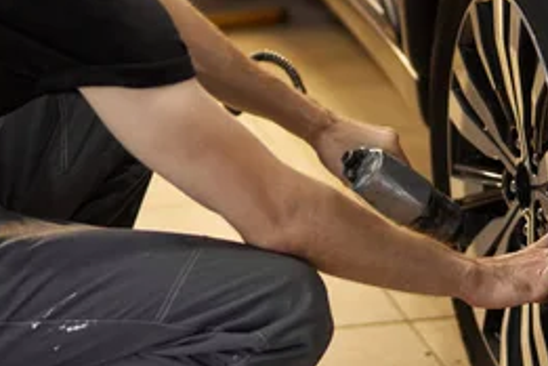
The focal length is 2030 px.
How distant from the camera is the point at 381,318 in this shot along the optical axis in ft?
11.0

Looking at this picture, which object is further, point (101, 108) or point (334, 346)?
point (334, 346)

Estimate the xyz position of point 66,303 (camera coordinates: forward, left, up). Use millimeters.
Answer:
(2430, 248, -144)

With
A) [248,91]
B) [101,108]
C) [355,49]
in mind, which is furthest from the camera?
[355,49]

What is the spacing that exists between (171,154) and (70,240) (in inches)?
11.1

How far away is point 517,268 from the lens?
2.54 metres

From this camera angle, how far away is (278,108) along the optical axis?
278cm

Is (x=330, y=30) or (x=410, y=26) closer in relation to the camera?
(x=410, y=26)

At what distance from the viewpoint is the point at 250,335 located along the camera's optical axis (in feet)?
7.91

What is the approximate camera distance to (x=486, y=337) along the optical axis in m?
2.98

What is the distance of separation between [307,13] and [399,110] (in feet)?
2.22

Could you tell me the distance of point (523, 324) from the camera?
9.22 feet

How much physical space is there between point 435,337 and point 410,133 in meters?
0.87

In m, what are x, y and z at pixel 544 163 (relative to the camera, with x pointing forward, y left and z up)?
(2.65, -0.36, 0.03)

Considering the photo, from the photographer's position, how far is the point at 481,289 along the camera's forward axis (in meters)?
2.46

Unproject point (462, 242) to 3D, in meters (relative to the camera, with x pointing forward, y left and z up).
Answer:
(2.89, -0.27, -0.09)

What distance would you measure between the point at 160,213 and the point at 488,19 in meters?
1.10

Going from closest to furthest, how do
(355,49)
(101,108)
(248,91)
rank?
(101,108) < (248,91) < (355,49)

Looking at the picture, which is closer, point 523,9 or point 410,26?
point 523,9

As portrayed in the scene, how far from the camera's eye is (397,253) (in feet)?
7.86

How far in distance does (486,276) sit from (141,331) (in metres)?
0.42

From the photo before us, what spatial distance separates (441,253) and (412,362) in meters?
0.80

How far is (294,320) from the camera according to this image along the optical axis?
7.97 feet
